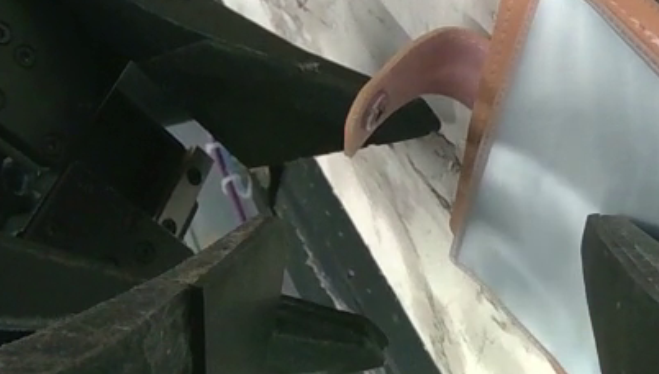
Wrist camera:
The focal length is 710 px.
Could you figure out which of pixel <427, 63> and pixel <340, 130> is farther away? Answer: pixel <340, 130>
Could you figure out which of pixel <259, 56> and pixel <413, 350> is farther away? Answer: pixel <413, 350>
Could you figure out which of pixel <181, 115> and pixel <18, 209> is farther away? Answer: pixel <181, 115>
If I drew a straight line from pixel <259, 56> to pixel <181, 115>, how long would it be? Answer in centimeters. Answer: approximately 5.1 cm
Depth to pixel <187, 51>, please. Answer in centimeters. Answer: approximately 20.0 cm
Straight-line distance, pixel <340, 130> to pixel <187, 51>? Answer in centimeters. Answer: approximately 4.6 cm
